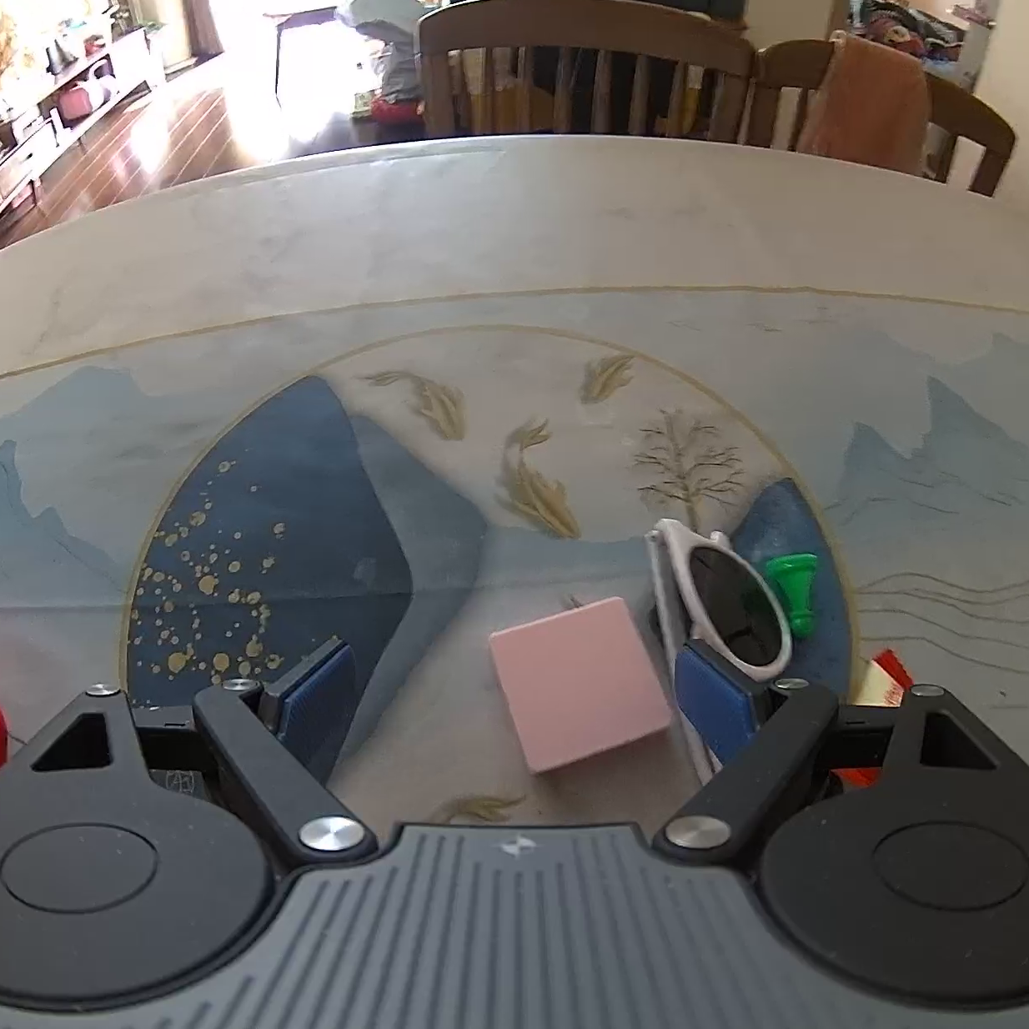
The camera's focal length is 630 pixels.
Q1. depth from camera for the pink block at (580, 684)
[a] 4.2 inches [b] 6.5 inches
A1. [b] 6.5 inches

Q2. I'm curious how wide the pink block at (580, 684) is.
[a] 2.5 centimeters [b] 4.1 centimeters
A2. [b] 4.1 centimeters

